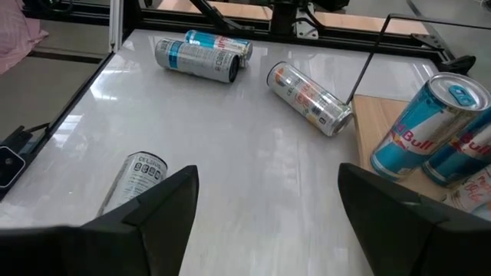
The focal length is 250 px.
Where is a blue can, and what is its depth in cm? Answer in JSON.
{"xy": [462, 157], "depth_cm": 27.2}
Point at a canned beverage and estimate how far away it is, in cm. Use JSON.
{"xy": [316, 103], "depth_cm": 39.6}
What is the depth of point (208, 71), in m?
0.463
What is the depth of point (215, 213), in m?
0.326
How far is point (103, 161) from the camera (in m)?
0.369
